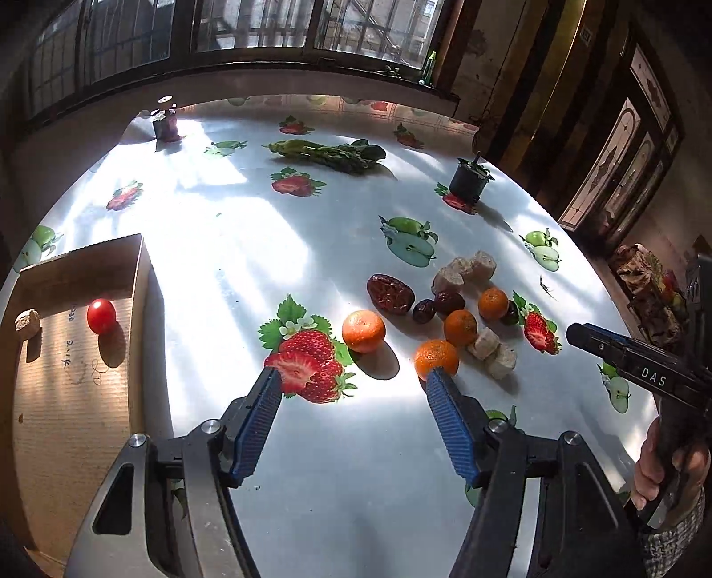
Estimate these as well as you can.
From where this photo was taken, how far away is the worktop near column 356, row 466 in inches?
6.2 inches
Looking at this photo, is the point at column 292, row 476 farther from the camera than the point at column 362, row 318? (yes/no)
no
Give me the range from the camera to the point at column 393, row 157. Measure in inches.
18.9 inches
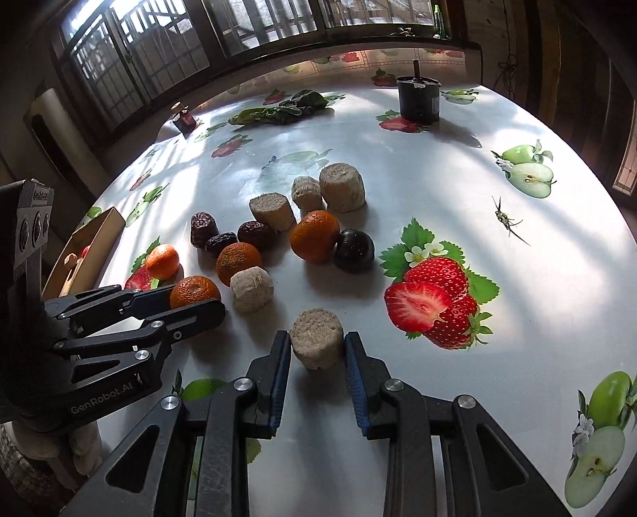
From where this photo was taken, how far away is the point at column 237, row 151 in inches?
12.5 inches
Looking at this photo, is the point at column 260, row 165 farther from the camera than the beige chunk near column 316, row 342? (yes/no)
yes
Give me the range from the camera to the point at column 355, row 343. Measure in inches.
4.0 inches
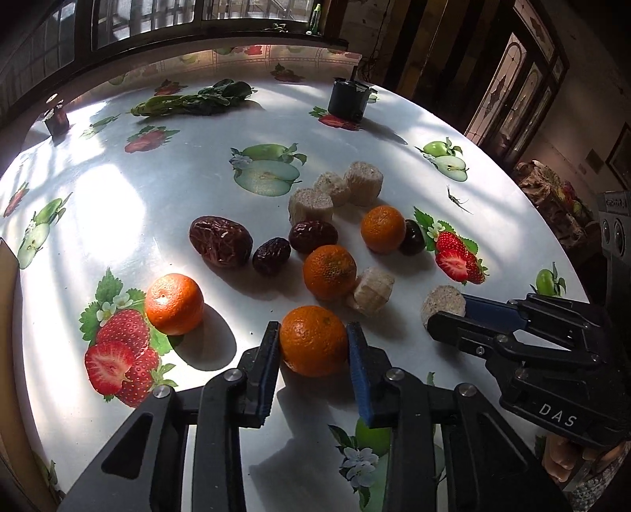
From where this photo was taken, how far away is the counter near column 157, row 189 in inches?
6.8 inches
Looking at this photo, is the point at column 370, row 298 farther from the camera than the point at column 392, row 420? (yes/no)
yes
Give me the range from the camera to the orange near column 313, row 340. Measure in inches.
4.0 inches
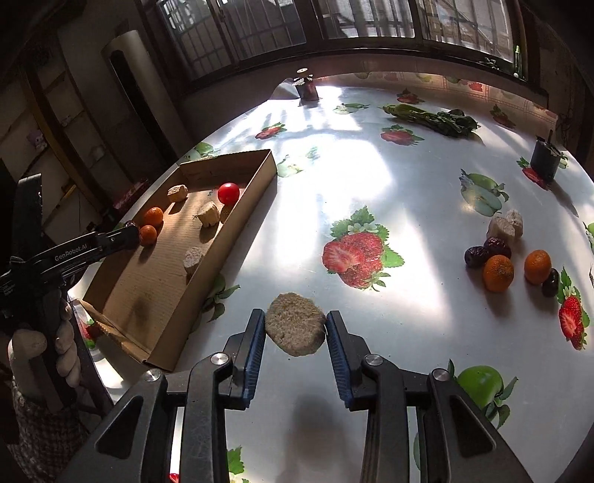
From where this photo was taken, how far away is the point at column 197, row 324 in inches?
7.8 inches
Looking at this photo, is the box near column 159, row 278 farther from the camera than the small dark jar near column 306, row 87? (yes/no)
no
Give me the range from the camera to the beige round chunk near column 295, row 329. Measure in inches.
4.4 inches
